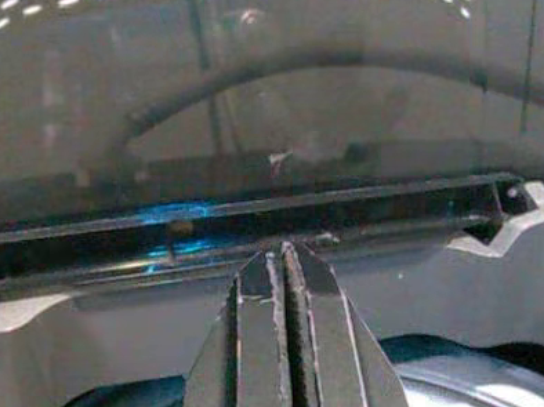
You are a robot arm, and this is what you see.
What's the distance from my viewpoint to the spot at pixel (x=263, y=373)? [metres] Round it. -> About 0.08 metres.
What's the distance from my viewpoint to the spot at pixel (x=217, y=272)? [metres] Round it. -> About 0.30 metres.
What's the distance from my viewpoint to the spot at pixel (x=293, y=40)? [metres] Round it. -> About 0.30 metres.
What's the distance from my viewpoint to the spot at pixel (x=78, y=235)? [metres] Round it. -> About 0.29 metres.
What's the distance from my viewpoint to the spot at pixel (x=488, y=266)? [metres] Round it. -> About 0.34 metres.
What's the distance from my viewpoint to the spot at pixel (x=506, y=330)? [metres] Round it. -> About 0.37 metres.
